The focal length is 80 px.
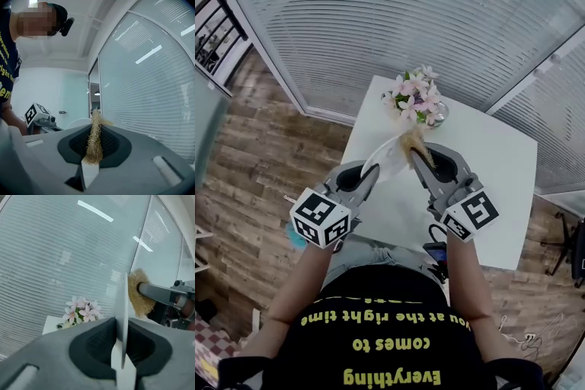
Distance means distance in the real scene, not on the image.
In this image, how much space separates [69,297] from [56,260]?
243mm

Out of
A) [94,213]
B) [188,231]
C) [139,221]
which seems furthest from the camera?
[188,231]

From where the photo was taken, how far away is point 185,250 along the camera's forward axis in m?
0.914

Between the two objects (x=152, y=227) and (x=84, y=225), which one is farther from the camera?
(x=152, y=227)

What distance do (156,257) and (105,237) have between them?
0.620 metres

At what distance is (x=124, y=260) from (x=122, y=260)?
0.018 m

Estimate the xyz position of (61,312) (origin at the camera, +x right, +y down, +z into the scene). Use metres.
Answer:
(-0.244, 0.136, 0.555)

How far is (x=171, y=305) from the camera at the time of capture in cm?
11.4

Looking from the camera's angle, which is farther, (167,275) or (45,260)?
(167,275)

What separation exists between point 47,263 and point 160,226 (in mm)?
1170

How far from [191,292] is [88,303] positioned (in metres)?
0.350

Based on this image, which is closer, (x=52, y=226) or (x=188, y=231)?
(x=52, y=226)

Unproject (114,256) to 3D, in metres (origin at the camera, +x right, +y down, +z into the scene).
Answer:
(0.120, -0.261, 0.549)

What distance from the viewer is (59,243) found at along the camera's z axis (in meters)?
0.428

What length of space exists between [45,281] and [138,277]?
50.6 cm

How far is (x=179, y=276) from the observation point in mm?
1000

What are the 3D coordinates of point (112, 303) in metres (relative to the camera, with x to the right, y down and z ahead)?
(0.120, 0.090, 0.663)

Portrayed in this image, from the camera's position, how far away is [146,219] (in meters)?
0.506

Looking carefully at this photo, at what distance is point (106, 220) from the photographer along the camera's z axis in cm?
44.2

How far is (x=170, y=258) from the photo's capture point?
0.771 meters

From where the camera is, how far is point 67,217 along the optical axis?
38.0cm

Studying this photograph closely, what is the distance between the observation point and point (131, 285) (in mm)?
154

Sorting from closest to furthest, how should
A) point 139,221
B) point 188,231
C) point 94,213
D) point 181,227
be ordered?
point 94,213 < point 139,221 < point 181,227 < point 188,231
